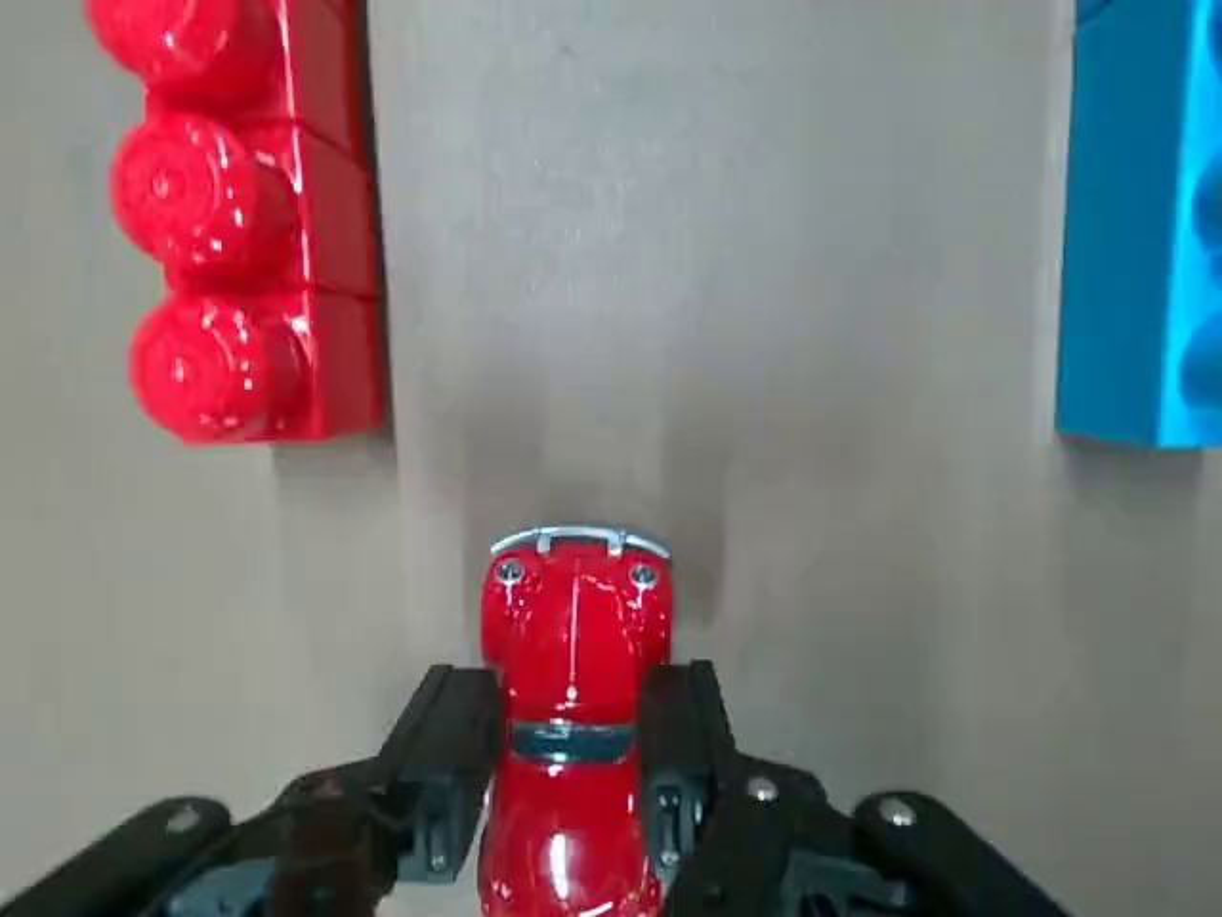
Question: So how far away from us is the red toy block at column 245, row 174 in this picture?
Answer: 5.1 in

